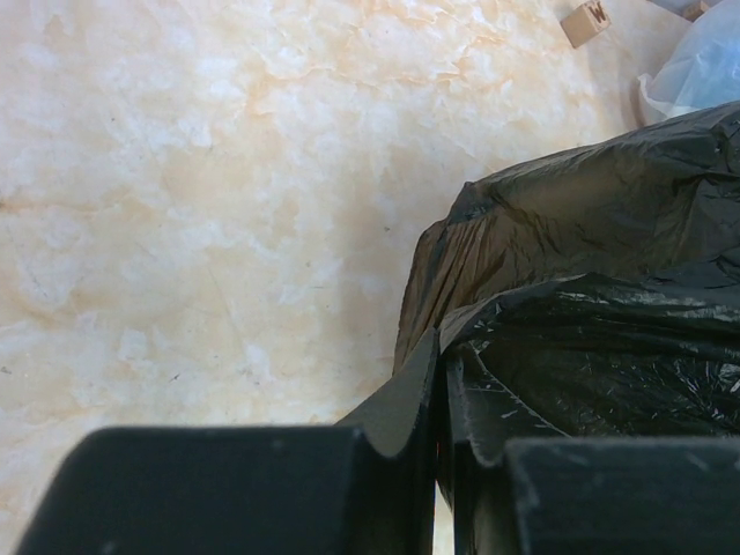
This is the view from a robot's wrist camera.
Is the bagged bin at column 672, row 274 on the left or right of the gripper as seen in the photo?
Right.
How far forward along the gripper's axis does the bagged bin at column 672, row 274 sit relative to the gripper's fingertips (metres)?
0.010 m.
